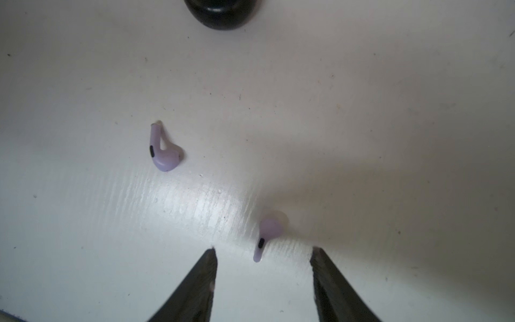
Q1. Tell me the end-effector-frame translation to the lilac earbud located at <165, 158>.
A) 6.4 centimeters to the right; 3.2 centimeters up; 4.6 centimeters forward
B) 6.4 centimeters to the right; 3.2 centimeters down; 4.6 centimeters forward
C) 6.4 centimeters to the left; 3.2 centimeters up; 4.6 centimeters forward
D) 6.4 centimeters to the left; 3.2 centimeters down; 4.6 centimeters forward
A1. C

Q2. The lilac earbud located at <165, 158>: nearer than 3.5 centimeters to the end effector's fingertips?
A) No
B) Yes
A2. A

